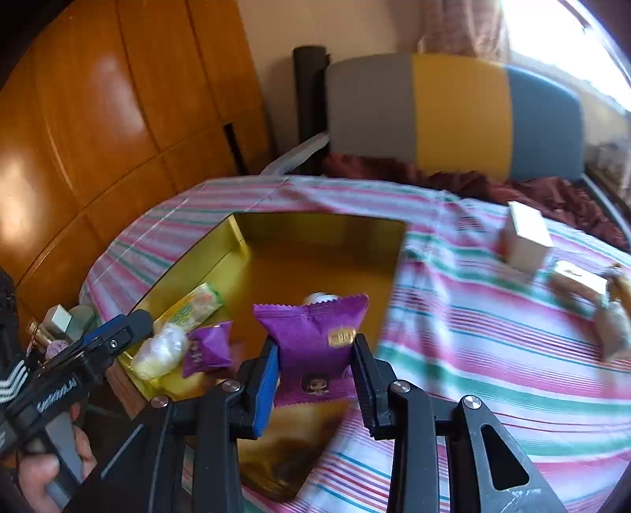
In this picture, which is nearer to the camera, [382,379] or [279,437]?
[382,379]

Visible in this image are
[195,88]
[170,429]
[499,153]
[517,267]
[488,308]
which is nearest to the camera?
[170,429]

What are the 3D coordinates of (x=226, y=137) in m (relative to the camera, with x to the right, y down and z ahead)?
(-0.430, -0.685, 1.004)

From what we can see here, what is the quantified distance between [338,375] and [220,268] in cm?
28.8

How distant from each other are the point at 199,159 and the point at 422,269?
3.420 feet

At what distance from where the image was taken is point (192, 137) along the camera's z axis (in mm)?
838

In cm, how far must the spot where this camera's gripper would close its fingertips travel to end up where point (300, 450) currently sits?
10.4

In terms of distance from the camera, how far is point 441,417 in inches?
2.47

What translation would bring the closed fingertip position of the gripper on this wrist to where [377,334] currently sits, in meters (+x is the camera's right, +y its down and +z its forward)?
(0.058, 0.018, 0.088)

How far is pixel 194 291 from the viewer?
0.277 m

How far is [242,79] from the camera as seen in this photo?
951 mm

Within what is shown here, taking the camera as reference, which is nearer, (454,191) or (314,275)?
(314,275)

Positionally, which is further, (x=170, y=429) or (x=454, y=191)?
(x=454, y=191)

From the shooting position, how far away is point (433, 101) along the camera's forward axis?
0.630 m

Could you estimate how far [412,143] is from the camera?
30.04 inches

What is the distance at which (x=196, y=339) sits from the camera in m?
0.199

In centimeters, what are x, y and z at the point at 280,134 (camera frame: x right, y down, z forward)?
(-19.9, -84.8, 127.7)

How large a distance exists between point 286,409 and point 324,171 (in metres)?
0.525

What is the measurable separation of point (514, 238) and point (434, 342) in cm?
17.9

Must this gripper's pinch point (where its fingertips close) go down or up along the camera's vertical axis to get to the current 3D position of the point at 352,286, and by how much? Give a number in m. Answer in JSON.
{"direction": "up", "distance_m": 0.025}

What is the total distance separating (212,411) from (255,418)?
0.046 feet

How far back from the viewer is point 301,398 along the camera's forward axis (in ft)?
0.352

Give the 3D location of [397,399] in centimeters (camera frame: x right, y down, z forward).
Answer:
(2.9, 4.2, 7.2)

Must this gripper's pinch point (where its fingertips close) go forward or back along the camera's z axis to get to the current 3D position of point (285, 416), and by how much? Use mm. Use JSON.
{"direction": "forward", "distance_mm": 49}

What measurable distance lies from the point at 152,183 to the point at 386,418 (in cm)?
101.7

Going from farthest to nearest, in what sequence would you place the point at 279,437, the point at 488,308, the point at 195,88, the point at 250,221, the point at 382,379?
the point at 195,88 → the point at 250,221 → the point at 488,308 → the point at 279,437 → the point at 382,379

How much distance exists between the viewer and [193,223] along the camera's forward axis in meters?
0.501
